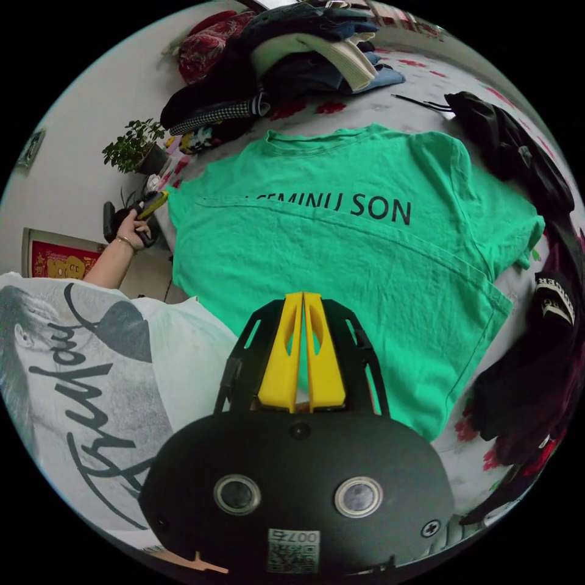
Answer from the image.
Operator: camera distance: the spot at pixel (348, 227) less than the spot at pixel (258, 272)?
[a] No [b] Yes
Robot: [b]
Operator: Checking: how far is the spot at pixel (407, 319) from my camera right now?
[a] 921mm [b] 585mm [c] 372mm [d] 236mm
Robot: [d]
Operator: How far does the camera sit from the spot at pixel (333, 158)?
[a] 196mm [b] 78mm [c] 312mm [d] 124mm
Robot: [c]
Operator: Is the spot at pixel (222, 248) further back in the scene than the spot at pixel (336, 261)?
[a] Yes [b] No
Robot: [a]
